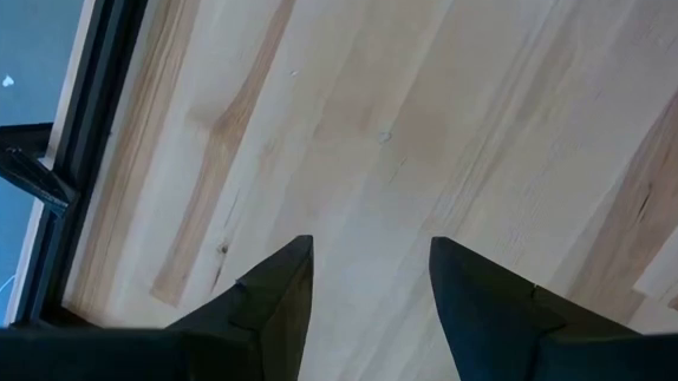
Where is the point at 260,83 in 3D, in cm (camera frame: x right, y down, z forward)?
(-5.2, -7.1, 25.3)

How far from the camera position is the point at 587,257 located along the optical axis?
237mm

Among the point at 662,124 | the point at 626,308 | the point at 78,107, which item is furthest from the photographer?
the point at 78,107

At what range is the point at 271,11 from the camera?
0.796ft

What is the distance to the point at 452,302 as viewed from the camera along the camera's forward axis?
3.52 inches

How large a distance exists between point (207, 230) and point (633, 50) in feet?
0.961

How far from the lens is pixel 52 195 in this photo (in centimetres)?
26.1

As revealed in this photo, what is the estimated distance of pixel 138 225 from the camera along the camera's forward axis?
0.291m

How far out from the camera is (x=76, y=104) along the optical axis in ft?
0.859

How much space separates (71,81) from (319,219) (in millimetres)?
193

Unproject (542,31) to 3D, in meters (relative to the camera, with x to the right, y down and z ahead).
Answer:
(0.118, -0.092, 0.218)

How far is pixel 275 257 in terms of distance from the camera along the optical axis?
89mm

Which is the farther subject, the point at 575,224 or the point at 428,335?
the point at 428,335

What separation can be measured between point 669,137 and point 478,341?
8.74 inches

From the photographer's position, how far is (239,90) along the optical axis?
257 millimetres

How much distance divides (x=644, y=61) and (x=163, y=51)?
297 mm

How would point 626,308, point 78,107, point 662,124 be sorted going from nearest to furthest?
point 662,124
point 626,308
point 78,107

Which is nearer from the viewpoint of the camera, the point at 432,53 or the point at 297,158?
the point at 432,53

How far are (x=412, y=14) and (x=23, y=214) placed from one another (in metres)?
0.326

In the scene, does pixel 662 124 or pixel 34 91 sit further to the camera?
pixel 34 91

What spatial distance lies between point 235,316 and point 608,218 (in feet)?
0.814

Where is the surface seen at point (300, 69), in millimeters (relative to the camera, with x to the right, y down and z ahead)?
(-25, -78, 246)

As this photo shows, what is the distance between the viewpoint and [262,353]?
0.058m
